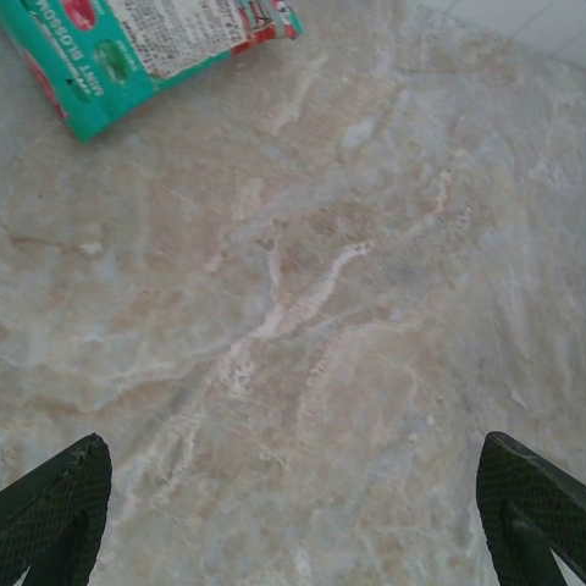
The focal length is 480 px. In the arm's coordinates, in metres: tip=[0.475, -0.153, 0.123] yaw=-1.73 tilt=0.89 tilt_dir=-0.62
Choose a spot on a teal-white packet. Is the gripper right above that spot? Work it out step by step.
Teal-white packet: pixel (142, 43)
Spot straight below the gripper: (156, 450)
Error right in the picture ≈ -0.025 m
Error up in the picture ≈ 0.171 m
Picture right, in the arm's axes = (cos(yaw), sin(yaw)) = (cos(-1.73), sin(-1.73)) = (-0.159, -0.987)
Picture up, in the arm's axes = (-sin(yaw), cos(yaw)) = (0.987, -0.159)
Move = error right * picture right + error up * picture up = -0.025 * (-0.159, -0.987) + 0.171 * (0.987, -0.159) = (0.173, -0.003) m
New position = tip + move = (0.475, -0.153) + (0.173, -0.003) = (0.648, -0.156) m
Distance to move = sqrt(0.173^2 + (-0.003)^2) = 0.173 m
Lined up (within 0.02 m)? 0.173 >= 0.02, so no
